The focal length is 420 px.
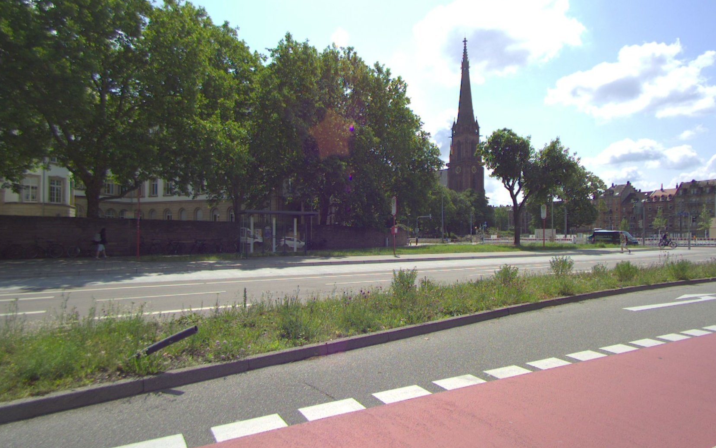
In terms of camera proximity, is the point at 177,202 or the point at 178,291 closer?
the point at 178,291

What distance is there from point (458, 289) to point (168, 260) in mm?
16097

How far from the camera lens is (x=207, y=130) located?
22.1 m

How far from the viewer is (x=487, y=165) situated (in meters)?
41.2

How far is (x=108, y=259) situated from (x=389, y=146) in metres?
25.5

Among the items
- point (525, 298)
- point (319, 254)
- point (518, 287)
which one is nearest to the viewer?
point (525, 298)

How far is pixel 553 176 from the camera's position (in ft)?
129

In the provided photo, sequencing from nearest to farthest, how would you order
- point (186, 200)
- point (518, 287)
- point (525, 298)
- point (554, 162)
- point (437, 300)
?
point (437, 300) → point (525, 298) → point (518, 287) → point (554, 162) → point (186, 200)

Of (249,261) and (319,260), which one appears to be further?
(319,260)

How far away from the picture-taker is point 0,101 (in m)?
17.1

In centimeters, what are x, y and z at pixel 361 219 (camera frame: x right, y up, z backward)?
(33, 41, -4693)

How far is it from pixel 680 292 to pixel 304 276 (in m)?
10.8

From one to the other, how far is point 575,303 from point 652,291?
3.31 metres

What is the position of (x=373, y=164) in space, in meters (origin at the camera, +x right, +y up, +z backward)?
(1.48, 5.54, -41.48)

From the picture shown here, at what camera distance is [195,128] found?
25641 millimetres

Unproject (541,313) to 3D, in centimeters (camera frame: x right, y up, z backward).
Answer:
(320, -150, -745)

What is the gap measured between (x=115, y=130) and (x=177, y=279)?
11.3 metres

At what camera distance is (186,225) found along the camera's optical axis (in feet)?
95.1

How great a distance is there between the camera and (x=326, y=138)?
36.1m

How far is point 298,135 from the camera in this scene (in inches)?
1081

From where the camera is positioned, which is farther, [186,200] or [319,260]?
[186,200]

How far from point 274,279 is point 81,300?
5838mm

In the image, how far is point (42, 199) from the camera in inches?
1796
